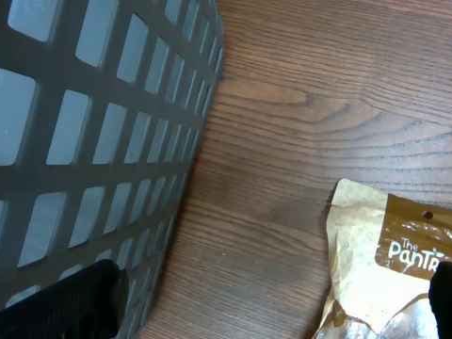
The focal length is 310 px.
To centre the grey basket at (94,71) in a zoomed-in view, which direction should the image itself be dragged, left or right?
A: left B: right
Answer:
B
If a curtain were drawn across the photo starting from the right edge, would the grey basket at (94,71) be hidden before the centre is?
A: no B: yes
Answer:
A
